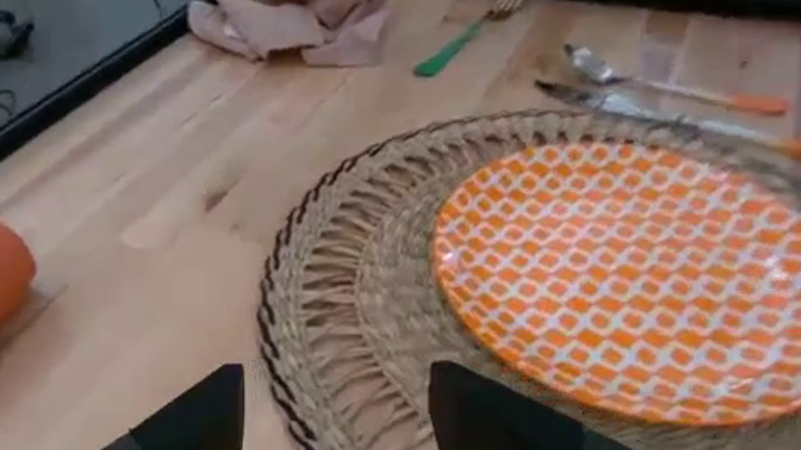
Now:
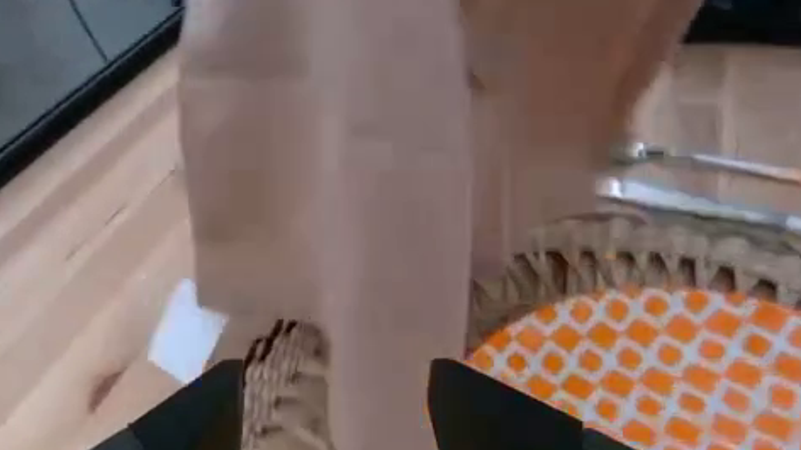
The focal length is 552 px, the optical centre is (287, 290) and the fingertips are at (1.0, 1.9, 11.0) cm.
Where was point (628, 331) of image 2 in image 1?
[579, 169]
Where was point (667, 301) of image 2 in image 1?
[607, 152]
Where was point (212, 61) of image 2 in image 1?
out of view
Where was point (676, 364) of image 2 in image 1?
[608, 188]
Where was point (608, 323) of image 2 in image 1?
[567, 163]
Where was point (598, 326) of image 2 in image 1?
[560, 165]
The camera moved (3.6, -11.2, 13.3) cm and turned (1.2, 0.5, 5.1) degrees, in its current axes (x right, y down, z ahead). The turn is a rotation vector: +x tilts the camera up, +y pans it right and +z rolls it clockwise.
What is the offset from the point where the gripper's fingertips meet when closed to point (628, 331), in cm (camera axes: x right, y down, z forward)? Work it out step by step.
Same point in image 1: (579, 169)
Lens distortion: small
Corrected for the turn = (579, 169) rotated by (-1.2, -0.5, -5.1) degrees = (560, 157)
Parallax in y = 157 − 331 = -174 px
Pixels from centre = 157 − 290 = -133 px
Depth = (focal length × move down − pixels from centre × move ahead) / parallax = (552 × (-11.2) − (-133) × 13.3) / (-174) = (-6182.4 − (-1768.9)) / (-174) = -4413.5 / (-174) = 25.4 cm
Right of the camera ≈ 15.9 cm
Down from the camera ≈ 1.9 cm
Offset = (right, down, depth) − fingertips = (15.9, 1.9, 25.4) − (1.0, 1.9, 11.0) = (14.9, 0.0, 14.4) cm
If I closed now, would that point be between the fingertips? no
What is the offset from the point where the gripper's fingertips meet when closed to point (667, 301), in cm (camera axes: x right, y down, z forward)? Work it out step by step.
Same point in image 1: (607, 152)
Lens distortion: small
Corrected for the turn = (607, 152) rotated by (-1.2, -0.5, -5.1) degrees = (586, 138)
Parallax in y = 138 − 301 = -163 px
Pixels from centre = 138 − 290 = -152 px
Depth = (focal length × move down − pixels from centre × move ahead) / parallax = (552 × (-11.2) − (-152) × 13.3) / (-163) = (-6182.4 − (-2021.6)) / (-163) = -4160.8 / (-163) = 25.5 cm
Right of the camera ≈ 17.8 cm
Down from the camera ≈ 0.5 cm
Offset = (right, down, depth) − fingertips = (17.8, 0.5, 25.5) − (1.0, 1.9, 11.0) = (16.8, -1.4, 14.5) cm
If I closed now, would that point be between the fingertips? no
